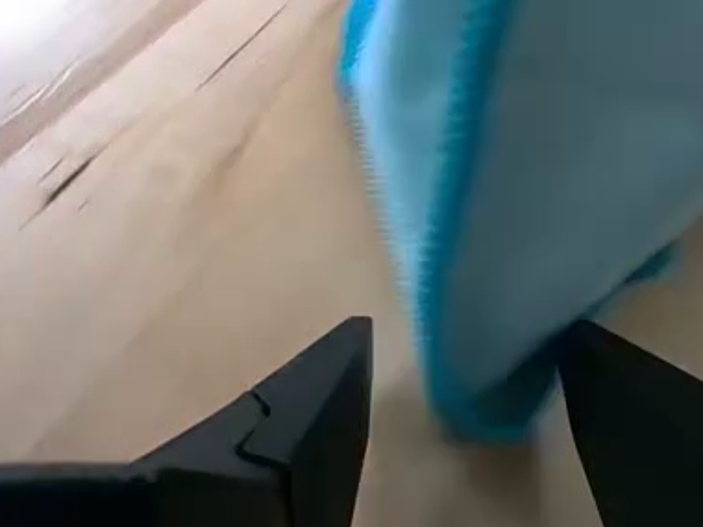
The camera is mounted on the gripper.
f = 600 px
front-most of the point at (450, 309), the point at (161, 63)	the point at (450, 309)
camera depth of the point at (498, 505)	10.7 centimetres
lens-to-point at (441, 352) distance	9.4 centimetres
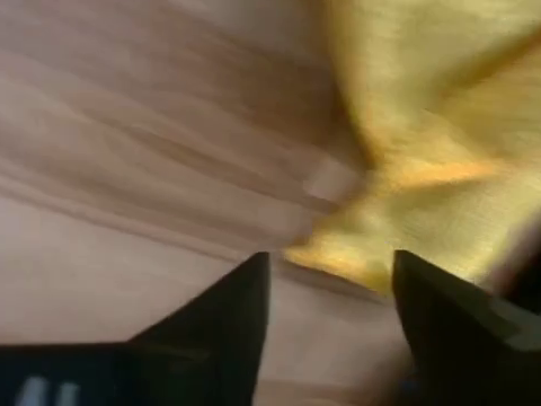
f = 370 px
front-most of the point at (122, 274), the point at (175, 31)	the point at (175, 31)
camera depth of the point at (198, 139)	10.3 centimetres
lens-to-point at (425, 56) distance	9.6 centimetres
